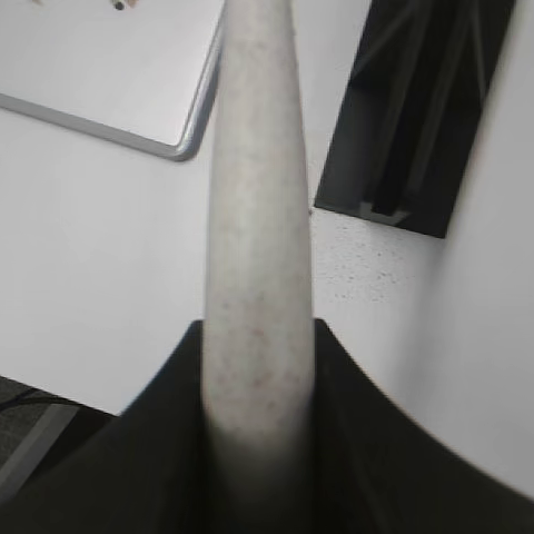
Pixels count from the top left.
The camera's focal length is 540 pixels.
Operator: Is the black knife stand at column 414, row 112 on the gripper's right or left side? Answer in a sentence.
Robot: Relative to my fingers, the black knife stand at column 414, row 112 is on my right.
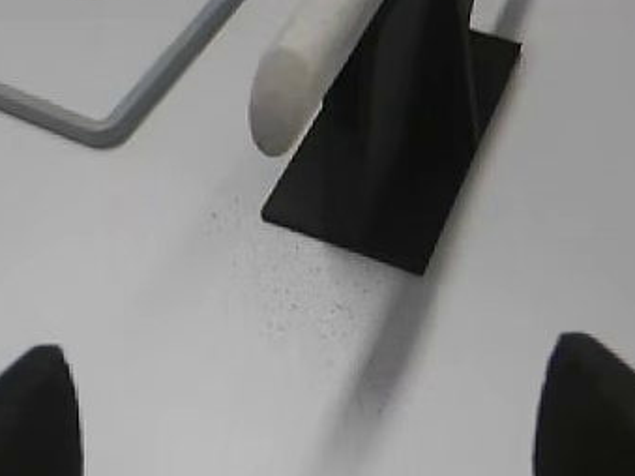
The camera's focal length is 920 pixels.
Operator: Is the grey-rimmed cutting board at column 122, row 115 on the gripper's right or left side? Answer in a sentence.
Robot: Relative to my fingers, the grey-rimmed cutting board at column 122, row 115 is on my left.
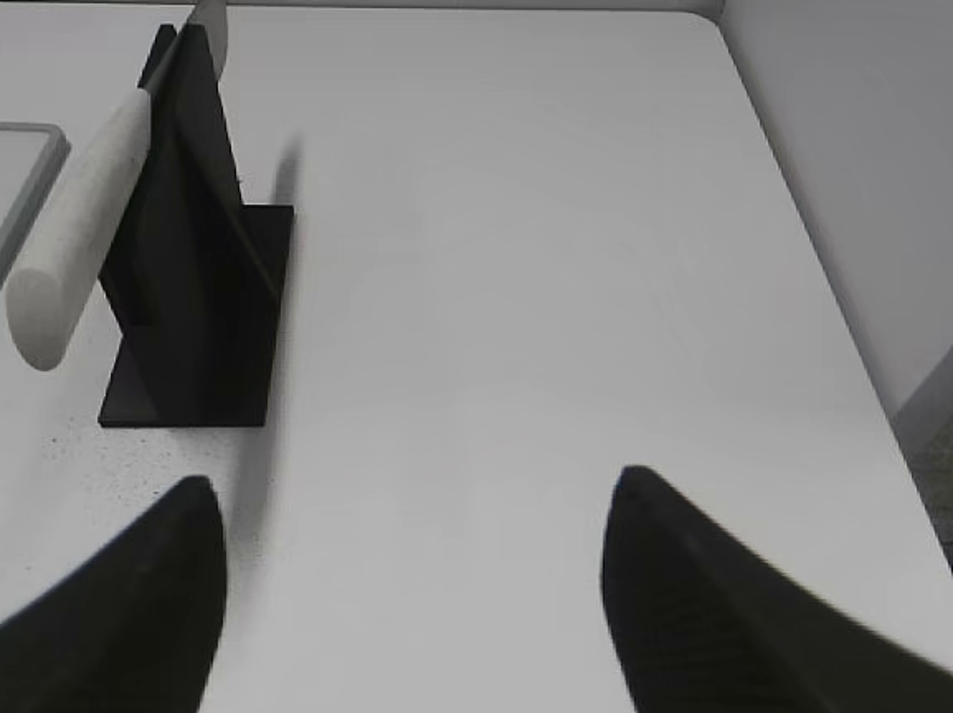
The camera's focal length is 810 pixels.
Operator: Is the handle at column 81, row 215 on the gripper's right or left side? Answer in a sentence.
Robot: Relative to my fingers, the handle at column 81, row 215 is on my left.
